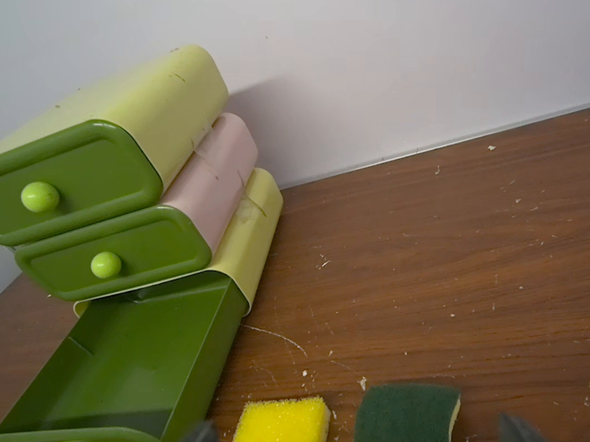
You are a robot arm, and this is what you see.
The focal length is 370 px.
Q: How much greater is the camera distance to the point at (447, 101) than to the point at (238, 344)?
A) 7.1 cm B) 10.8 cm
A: B)
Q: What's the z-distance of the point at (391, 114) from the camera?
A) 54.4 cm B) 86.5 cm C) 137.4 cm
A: A)
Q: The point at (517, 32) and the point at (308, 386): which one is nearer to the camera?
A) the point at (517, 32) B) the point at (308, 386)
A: B)
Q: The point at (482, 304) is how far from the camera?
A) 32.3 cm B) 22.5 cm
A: A)
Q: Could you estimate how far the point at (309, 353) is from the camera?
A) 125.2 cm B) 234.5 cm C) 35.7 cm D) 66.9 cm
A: C)
